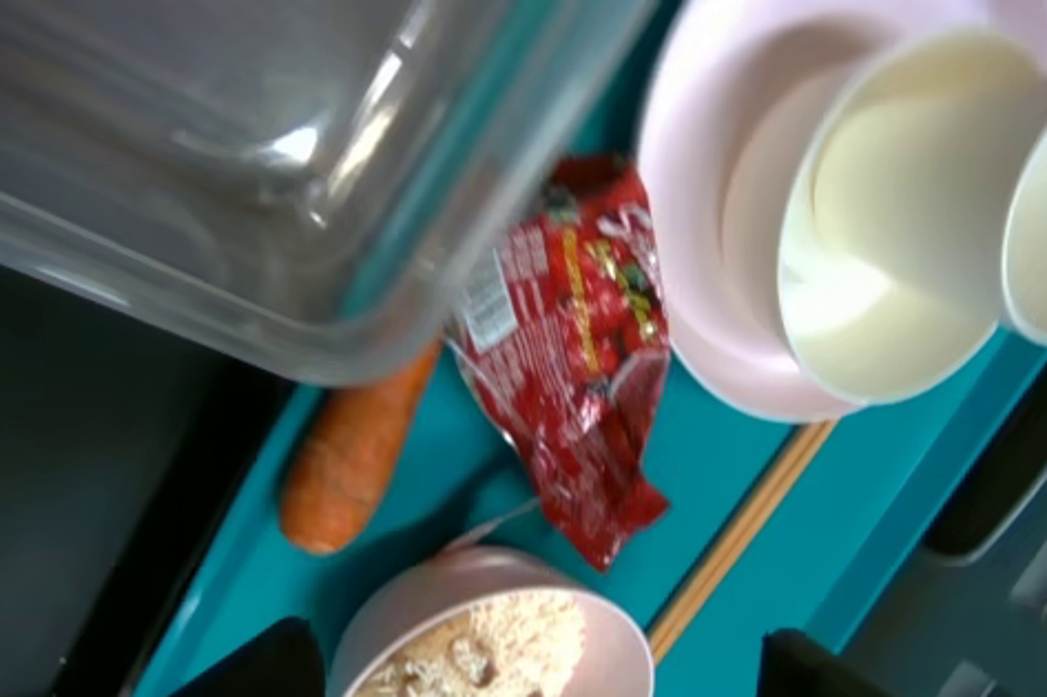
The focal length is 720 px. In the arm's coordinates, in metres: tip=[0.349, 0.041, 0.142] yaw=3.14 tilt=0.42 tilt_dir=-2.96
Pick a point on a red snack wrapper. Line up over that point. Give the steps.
Red snack wrapper: pixel (563, 324)
Spot straight below the gripper: (349, 347)
Offset right in the picture ≈ 0.064 m
Offset up in the picture ≈ 0.005 m
Picture right, in the arm's axes = (cos(yaw), sin(yaw)) = (cos(3.14), sin(3.14)) = (-1.000, 0.002)
Picture up, in the arm's axes = (-sin(yaw), cos(yaw)) = (-0.002, -1.000)
Move = offset right * picture right + offset up * picture up = 0.064 * (-1.000, 0.002) + 0.005 * (-0.002, -1.000) = (-0.064, -0.005) m
Goal = tip + move = (0.349, 0.041) + (-0.064, -0.005) = (0.285, 0.036) m
Distance to move = sqrt((-0.064)^2 + (-0.005)^2) = 0.064 m
Lined up already (within 0.02 m)? 0.064 >= 0.02, so no
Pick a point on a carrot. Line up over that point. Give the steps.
Carrot: pixel (346, 461)
Spot straight below the gripper: (349, 347)
Offset right in the picture ≈ -0.007 m
Offset up in the picture ≈ -0.026 m
Picture right, in the arm's axes = (cos(yaw), sin(yaw)) = (cos(3.14), sin(3.14)) = (-1.000, 0.002)
Picture up, in the arm's axes = (-sin(yaw), cos(yaw)) = (-0.002, -1.000)
Move = offset right * picture right + offset up * picture up = -0.007 * (-1.000, 0.002) + (-0.026) * (-0.002, -1.000) = (0.007, 0.026) m
Goal = tip + move = (0.349, 0.041) + (0.007, 0.026) = (0.356, 0.067) m
Distance to move = sqrt(0.007^2 + 0.026^2) = 0.027 m
Lined up already (within 0.02 m)? 0.027 >= 0.02, so no
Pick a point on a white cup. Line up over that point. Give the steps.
White cup: pixel (1006, 184)
Spot straight below the gripper: (349, 347)
Offset right in the picture ≈ 0.152 m
Offset up in the picture ≈ 0.052 m
Picture right, in the arm's axes = (cos(yaw), sin(yaw)) = (cos(3.14), sin(3.14)) = (-1.000, 0.002)
Picture up, in the arm's axes = (-sin(yaw), cos(yaw)) = (-0.002, -1.000)
Move = offset right * picture right + offset up * picture up = 0.152 * (-1.000, 0.002) + 0.052 * (-0.002, -1.000) = (-0.152, -0.052) m
Goal = tip + move = (0.349, 0.041) + (-0.152, -0.052) = (0.197, -0.011) m
Distance to move = sqrt((-0.152)^2 + (-0.052)^2) = 0.161 m
Lined up already (within 0.02 m)? 0.161 >= 0.02, so no
